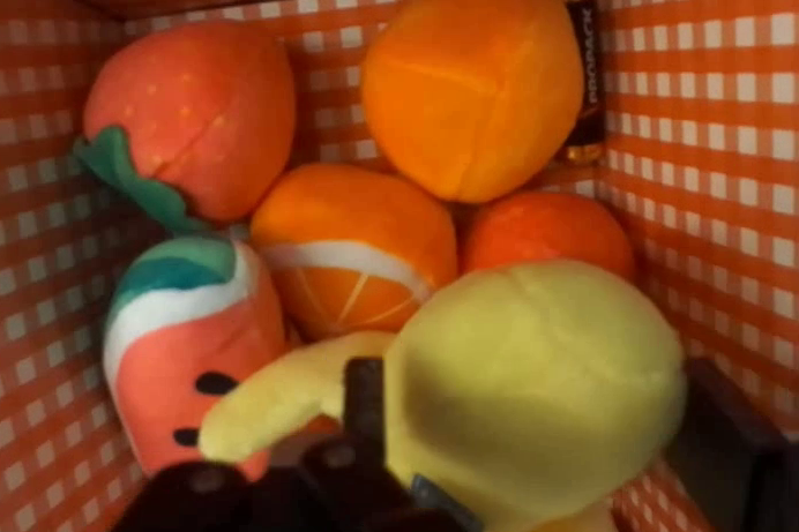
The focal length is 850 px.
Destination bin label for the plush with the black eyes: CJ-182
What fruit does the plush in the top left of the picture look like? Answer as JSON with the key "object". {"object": "strawberry"}
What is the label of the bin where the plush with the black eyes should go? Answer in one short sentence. It should go in the bin labelled CJ-182.
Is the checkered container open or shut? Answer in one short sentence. The checkered container is open.
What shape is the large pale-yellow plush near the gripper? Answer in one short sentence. It is rounded, like a ball.
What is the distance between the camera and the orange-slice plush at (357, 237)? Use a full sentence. The camera depth at the orange-slice plush at (357, 237) is 20.7 centimetres.
